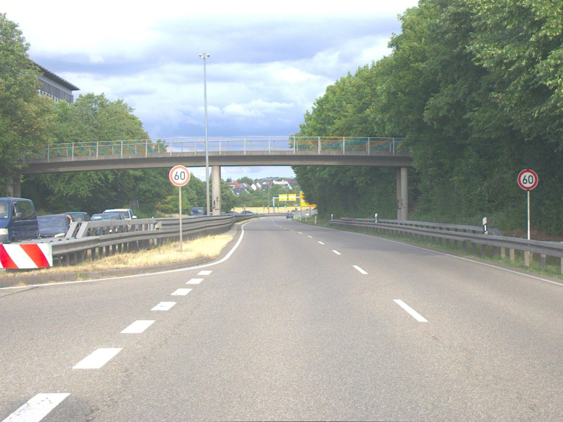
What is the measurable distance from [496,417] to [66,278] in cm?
1573

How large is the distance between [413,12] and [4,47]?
2717 cm

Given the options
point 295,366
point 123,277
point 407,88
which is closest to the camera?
point 295,366

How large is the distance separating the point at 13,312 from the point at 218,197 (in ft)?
192

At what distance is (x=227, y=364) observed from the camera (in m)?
11.4

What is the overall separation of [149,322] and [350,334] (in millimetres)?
2747

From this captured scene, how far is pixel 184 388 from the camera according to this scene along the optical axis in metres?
9.97

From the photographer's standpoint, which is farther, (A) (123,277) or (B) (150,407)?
(A) (123,277)

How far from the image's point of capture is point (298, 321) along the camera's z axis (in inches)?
616

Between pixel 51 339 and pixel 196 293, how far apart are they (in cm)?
721

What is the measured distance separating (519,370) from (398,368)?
1126 mm

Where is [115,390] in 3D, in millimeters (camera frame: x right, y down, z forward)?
(-1362, 1457, 9894)

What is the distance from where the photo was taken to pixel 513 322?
1573 centimetres

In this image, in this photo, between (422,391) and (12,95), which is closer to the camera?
(422,391)

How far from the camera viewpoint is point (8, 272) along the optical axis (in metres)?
24.8

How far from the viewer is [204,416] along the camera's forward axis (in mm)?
8620

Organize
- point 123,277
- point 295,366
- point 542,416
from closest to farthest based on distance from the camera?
point 542,416, point 295,366, point 123,277

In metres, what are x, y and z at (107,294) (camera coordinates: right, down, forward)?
(-2.89, 1.38, 20.06)

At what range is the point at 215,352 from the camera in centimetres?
1238

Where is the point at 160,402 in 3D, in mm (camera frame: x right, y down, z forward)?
(-928, 1466, 9298)

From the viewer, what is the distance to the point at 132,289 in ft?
68.9

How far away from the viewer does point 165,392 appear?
31.9 ft

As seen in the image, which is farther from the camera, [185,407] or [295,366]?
[295,366]
